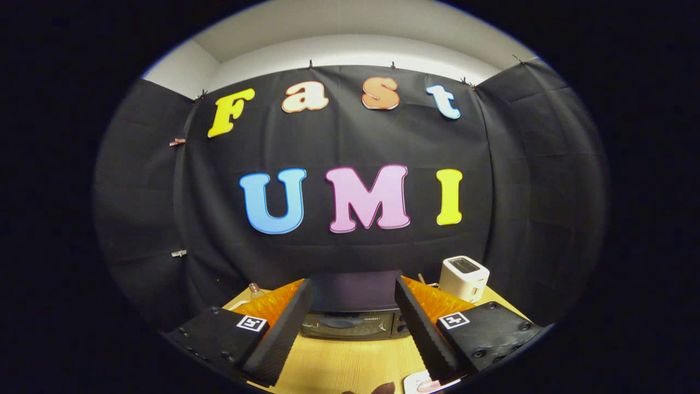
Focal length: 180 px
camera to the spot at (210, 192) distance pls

675 mm

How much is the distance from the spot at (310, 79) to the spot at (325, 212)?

844 mm

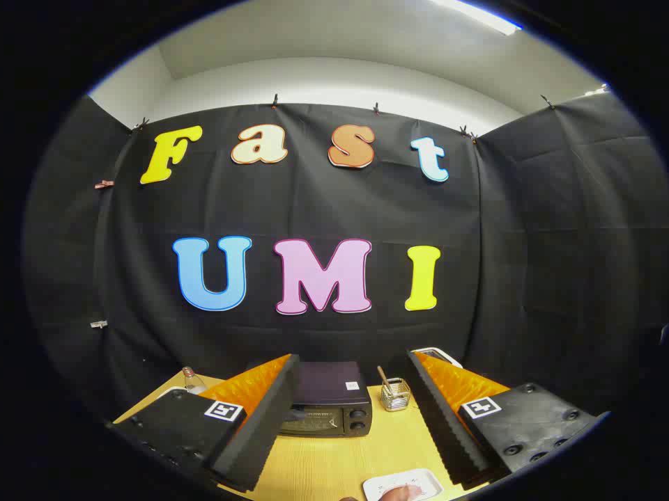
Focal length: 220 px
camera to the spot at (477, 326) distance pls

922 mm

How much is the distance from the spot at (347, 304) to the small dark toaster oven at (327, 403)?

439 mm

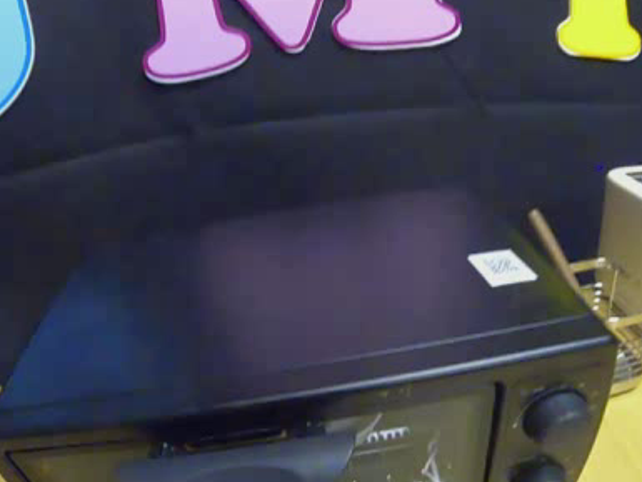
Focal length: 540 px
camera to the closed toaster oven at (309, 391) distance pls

218 mm

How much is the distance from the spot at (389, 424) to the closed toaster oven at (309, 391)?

44 mm

